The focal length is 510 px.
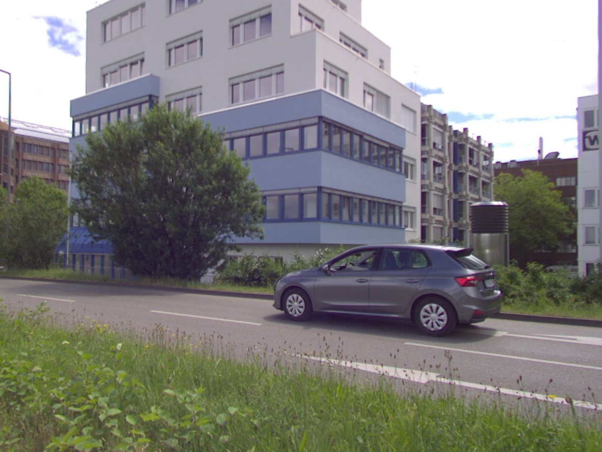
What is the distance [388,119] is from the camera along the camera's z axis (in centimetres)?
3717

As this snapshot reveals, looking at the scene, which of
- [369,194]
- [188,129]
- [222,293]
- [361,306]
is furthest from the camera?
[369,194]

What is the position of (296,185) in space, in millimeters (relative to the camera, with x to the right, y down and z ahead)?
(-304, -2123, 27886)

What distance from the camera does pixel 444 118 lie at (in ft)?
201

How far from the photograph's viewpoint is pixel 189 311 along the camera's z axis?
11.1 metres

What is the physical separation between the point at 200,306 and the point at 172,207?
235 inches

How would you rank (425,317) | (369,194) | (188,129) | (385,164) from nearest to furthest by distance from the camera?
(425,317)
(188,129)
(369,194)
(385,164)

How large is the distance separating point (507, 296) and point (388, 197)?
26.9 m

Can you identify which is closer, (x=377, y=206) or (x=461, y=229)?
(x=377, y=206)

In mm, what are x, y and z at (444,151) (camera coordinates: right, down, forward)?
(16035, -8238, 61021)

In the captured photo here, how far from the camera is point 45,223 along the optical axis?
71.9 feet

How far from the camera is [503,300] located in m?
7.90

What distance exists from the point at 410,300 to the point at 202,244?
969 centimetres

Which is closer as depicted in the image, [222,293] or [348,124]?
[222,293]

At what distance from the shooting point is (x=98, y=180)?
56.5 ft

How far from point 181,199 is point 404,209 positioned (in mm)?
25453

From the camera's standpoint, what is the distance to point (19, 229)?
2423cm

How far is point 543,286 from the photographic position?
7.80m

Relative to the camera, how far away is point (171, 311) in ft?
36.2

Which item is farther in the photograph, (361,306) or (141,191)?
(141,191)

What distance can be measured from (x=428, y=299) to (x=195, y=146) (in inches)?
409

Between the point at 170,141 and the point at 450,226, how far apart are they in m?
54.5

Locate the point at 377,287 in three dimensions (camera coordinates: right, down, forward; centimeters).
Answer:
(125, 100, 881)
